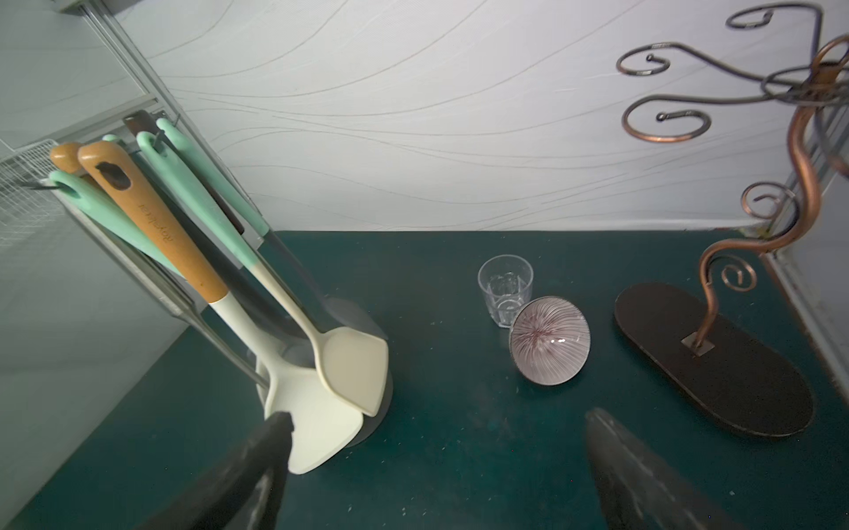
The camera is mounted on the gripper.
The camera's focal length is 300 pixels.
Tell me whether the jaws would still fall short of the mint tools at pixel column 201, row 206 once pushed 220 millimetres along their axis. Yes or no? No
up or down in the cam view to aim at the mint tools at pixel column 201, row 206 Up
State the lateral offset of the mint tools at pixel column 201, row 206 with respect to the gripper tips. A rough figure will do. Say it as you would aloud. One hundred seventy-nine millimetres left
